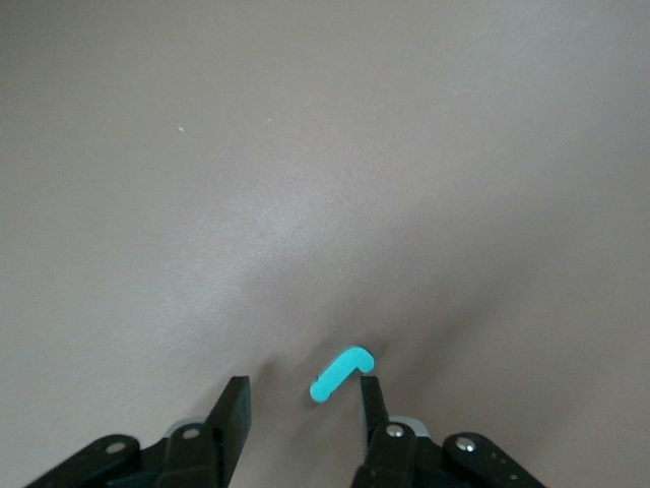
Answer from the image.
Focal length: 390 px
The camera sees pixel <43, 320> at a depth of 19.0cm.
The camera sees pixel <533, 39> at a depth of 21.5cm.
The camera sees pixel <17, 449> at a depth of 18.4cm.
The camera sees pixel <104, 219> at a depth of 19.5cm.
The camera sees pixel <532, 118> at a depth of 21.0cm.
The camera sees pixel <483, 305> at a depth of 20.0cm.
